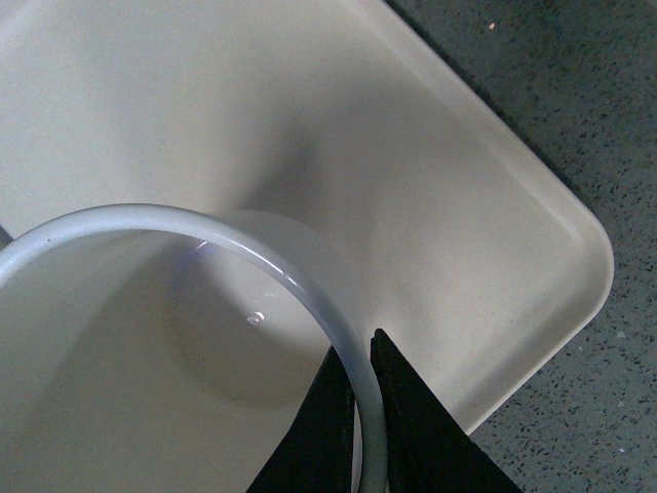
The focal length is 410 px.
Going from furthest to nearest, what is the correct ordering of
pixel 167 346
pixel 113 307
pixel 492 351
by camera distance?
pixel 492 351 > pixel 167 346 > pixel 113 307

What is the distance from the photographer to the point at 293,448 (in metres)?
0.063

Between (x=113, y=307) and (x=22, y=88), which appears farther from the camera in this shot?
(x=22, y=88)

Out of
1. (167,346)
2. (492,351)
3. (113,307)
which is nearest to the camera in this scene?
(113,307)

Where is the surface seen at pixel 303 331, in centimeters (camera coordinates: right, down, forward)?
(-1.1, 3.4, 17.5)

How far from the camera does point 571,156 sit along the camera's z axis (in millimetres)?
197

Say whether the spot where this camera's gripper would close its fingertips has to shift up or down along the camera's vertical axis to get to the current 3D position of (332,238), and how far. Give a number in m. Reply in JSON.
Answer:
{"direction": "up", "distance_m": 0.029}

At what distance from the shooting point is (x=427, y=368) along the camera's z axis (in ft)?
0.642

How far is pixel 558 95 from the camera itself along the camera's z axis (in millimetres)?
199

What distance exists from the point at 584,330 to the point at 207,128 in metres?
0.208

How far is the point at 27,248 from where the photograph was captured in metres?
0.076

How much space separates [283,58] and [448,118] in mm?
87

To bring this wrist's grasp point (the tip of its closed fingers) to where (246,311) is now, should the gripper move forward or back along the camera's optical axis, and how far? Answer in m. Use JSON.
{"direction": "forward", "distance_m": 0.074}

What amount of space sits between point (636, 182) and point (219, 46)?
0.216 meters

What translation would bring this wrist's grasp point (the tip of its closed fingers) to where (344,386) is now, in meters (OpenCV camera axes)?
(-0.005, 0.003, -0.024)

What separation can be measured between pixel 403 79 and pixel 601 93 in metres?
0.097

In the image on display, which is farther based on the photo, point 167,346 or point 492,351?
point 492,351

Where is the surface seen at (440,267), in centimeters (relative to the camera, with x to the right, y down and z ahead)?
(5.4, 0.8, 19.7)

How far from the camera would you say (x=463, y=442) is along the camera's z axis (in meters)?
0.064

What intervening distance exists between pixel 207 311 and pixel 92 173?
0.098 metres

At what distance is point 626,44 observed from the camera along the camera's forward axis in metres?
0.200

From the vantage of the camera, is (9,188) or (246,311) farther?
(9,188)

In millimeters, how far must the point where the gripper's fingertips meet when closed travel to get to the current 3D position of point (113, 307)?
80

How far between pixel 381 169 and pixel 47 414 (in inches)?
6.27

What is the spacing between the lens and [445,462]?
0.062m

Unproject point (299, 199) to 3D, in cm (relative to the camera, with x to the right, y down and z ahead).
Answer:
(-1.4, -2.5, 19.9)

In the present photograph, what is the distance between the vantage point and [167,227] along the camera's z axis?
0.246 feet
